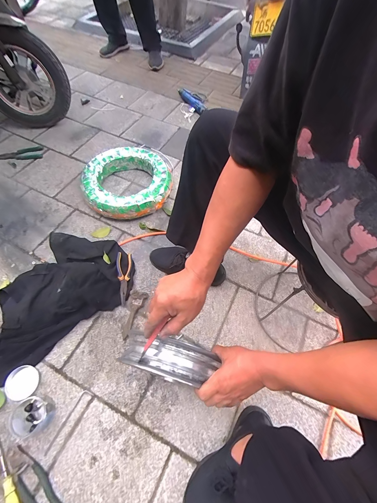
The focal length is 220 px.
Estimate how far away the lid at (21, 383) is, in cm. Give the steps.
Opposite edges: (5, 382), (39, 382)
Physical size ~ 9.6 cm
Size in the image = 39 - 5 = 34 px
Depth = focal length * physical size / size in the image = 220 * 9.6 / 34 = 62.1 cm
